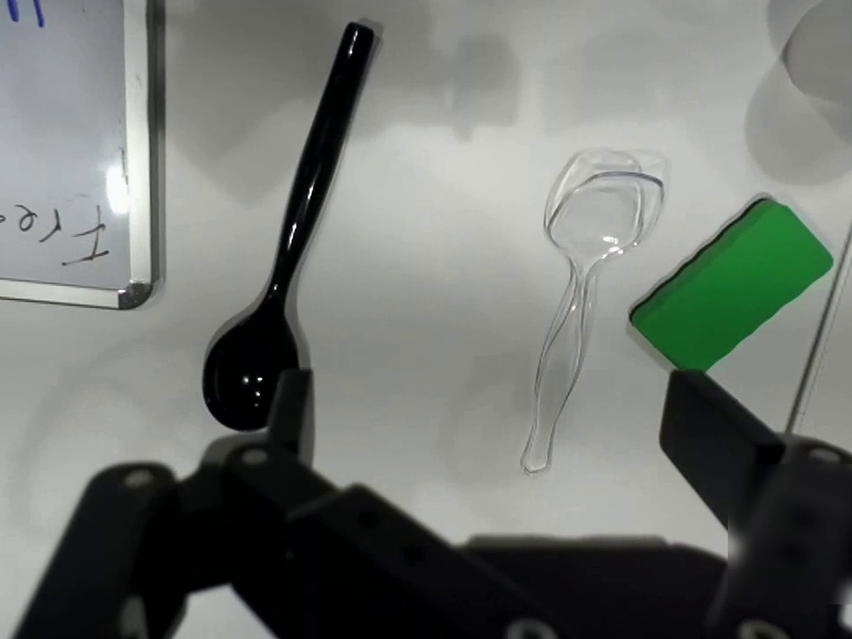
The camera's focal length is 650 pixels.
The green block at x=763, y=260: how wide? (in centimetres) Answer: ~5.9cm
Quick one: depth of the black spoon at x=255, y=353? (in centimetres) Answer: ~38.4cm
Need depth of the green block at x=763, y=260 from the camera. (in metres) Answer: ~0.370m
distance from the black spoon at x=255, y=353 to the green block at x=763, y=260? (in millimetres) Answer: ~296mm
